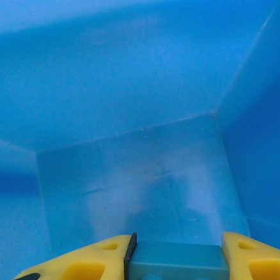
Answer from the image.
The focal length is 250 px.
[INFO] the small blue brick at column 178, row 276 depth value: 74 mm
